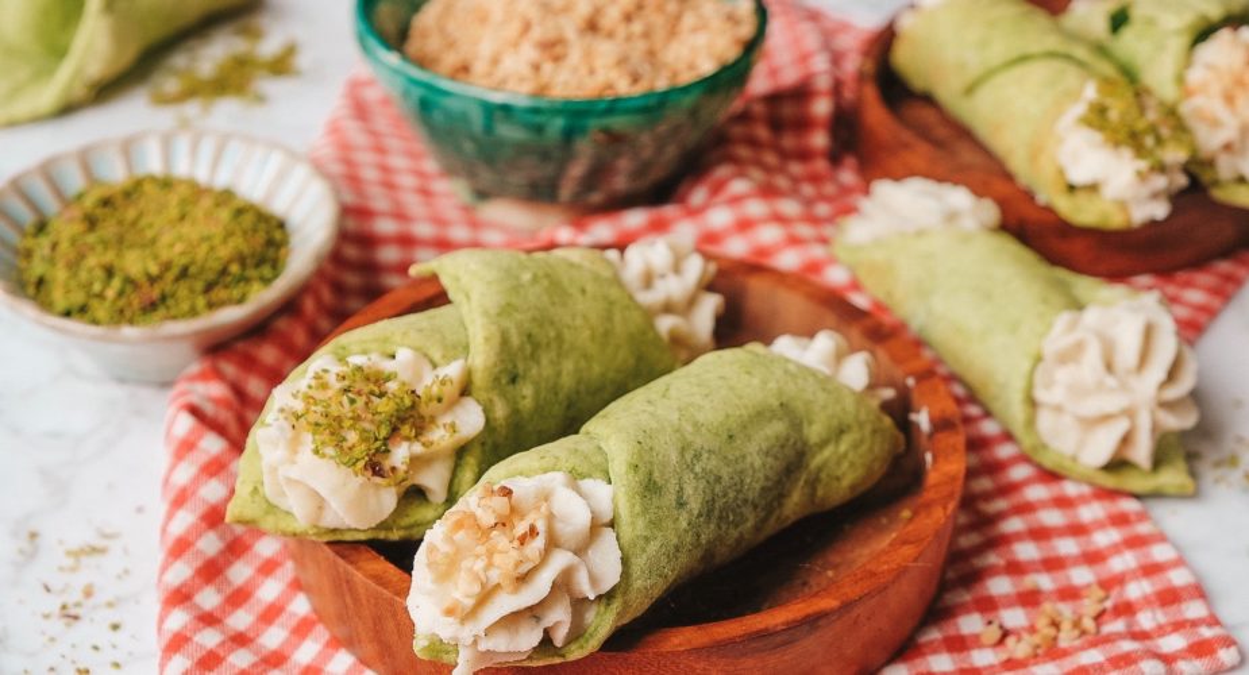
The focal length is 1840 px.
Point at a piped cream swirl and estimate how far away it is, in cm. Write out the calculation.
Pixel: (393, 467)
Edges: (263, 481), (471, 400)
Span in the image = sqrt((471 - 263)^2 + (481 - 400)^2) = 223 px
Actual span ≈ 5.0 cm
Distance from the camera = focal length * actual span / span in the image = 1840 * 5.0 / 223 = 41.3 cm
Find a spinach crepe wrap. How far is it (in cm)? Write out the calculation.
Pixel: (474, 411)
Edges: (227, 512), (628, 293)
Span in the image = sqrt((628 - 227)^2 + (512 - 293)^2) = 457 px
Actual span ≈ 10.6 cm
Distance from the camera = focal length * actual span / span in the image = 1840 * 10.6 / 457 = 42.7 cm
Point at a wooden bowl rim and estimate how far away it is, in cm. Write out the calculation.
Pixel: (854, 581)
Edges: (308, 543), (962, 462)
Span in the image = sqrt((962 - 308)^2 + (543 - 462)^2) = 659 px
Actual span ≈ 15.5 cm
Distance from the camera = focal length * actual span / span in the image = 1840 * 15.5 / 659 = 43.3 cm
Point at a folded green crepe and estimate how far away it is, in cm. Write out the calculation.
Pixel: (706, 474)
Edges: (415, 640), (856, 393)
Span in the image = sqrt((856 - 415)^2 + (640 - 393)^2) = 505 px
Actual span ≈ 11.7 cm
Distance from the camera = focal length * actual span / span in the image = 1840 * 11.7 / 505 = 42.6 cm
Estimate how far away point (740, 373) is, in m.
0.45
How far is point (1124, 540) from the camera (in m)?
0.49
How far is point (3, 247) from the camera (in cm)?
53.0
